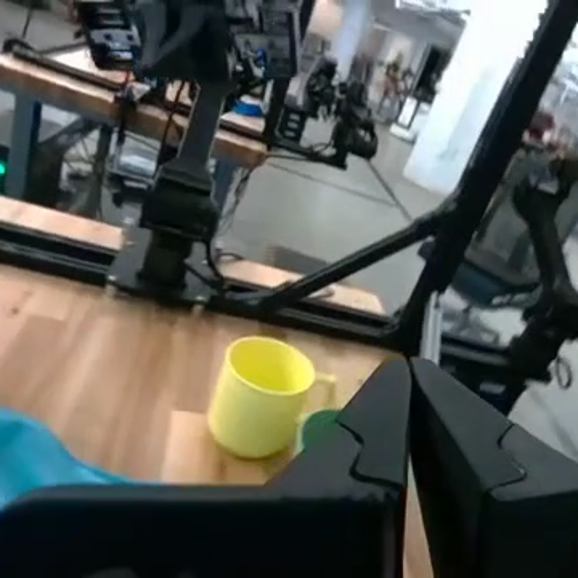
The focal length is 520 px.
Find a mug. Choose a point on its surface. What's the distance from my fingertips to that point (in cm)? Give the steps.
Where the fingertips would meet: at (416, 384), depth: about 11.0 cm
Mug: at (265, 371), depth: about 53.5 cm
Ahead = object depth - fingertip depth = 53.5 - 11.0 = 42.5 cm
Right of the fingertips: about -11.5 cm
Down from the fingertips: about 6.2 cm
Straight-line distance = sqrt(ahead^2 + right^2 + down^2) = sqrt(42.5^2 + (-11.5)^2 + 6.2^2) = 44.5 cm
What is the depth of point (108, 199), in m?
2.35
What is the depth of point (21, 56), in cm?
148.0
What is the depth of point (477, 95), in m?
4.54
